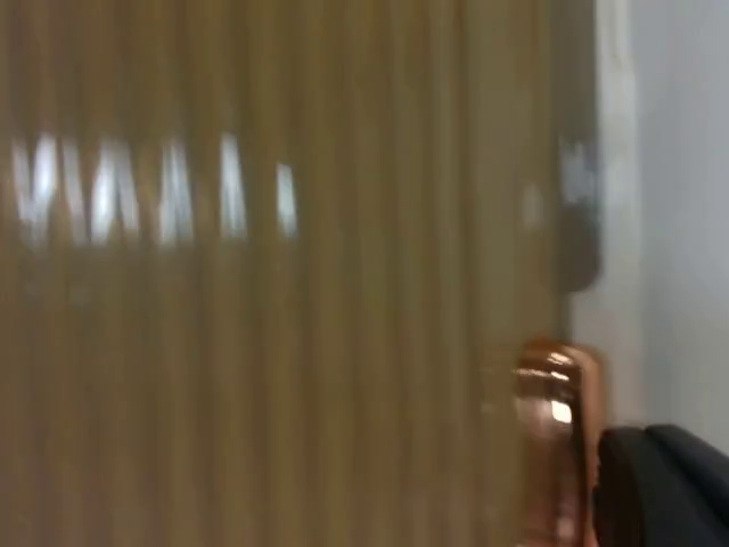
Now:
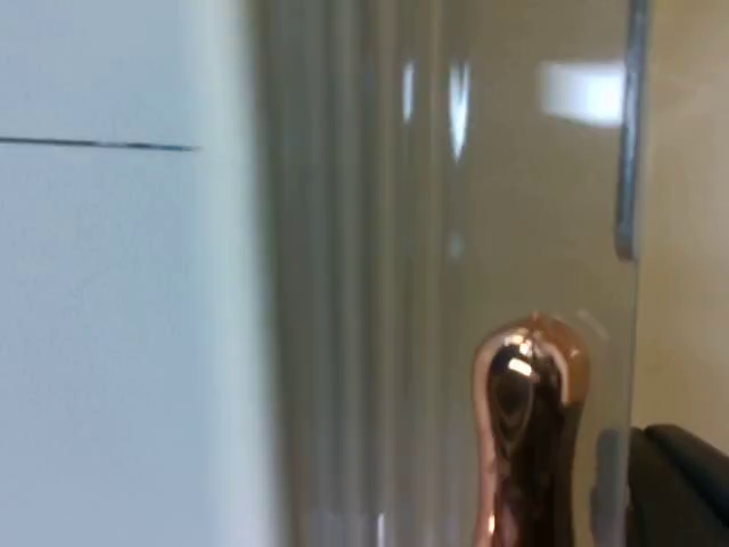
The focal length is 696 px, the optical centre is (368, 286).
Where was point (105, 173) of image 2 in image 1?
out of view
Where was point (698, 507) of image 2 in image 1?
on the gripper
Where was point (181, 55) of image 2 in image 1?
out of view
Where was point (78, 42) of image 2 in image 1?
out of view
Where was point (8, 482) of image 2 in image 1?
out of view
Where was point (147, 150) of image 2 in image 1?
out of view
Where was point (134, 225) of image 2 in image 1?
out of view
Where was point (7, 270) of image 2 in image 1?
out of view
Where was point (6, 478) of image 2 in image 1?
out of view
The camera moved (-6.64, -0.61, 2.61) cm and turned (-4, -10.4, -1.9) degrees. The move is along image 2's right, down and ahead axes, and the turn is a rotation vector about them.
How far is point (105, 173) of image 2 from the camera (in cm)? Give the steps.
Match in image 1: out of view, so can't triangulate
Estimated depth ≈ 40.2 cm
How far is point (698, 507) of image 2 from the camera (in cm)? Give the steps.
Match in image 1: it moves with the camera, so can't triangulate
Estimated depth ≈ 9.1 cm
